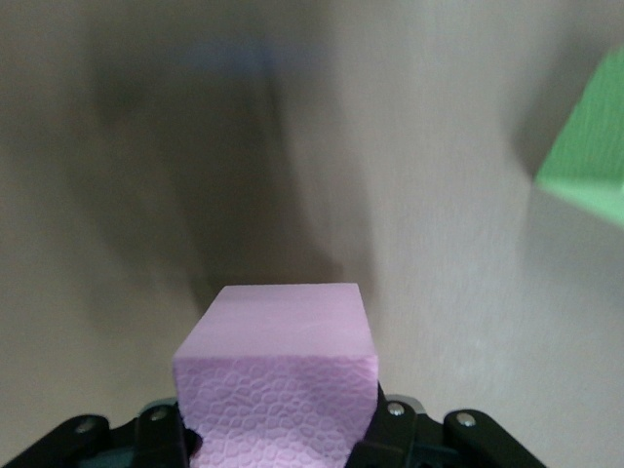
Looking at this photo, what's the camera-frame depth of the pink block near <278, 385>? Looks like 0.104 meters.
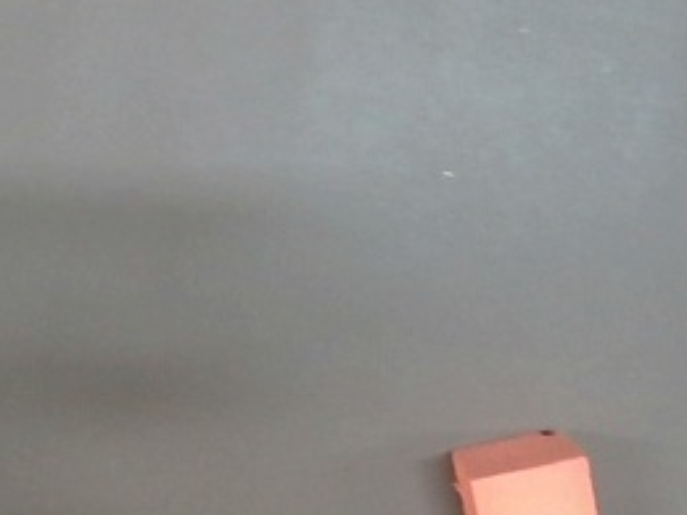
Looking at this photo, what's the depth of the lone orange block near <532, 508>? Looks like 0.544 meters.
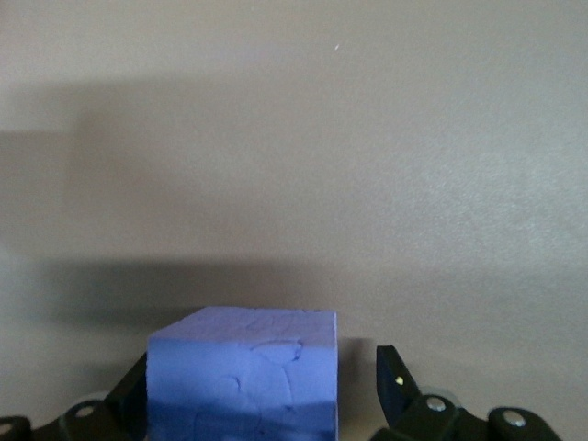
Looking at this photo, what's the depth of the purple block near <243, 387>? Looks like 0.102 meters.
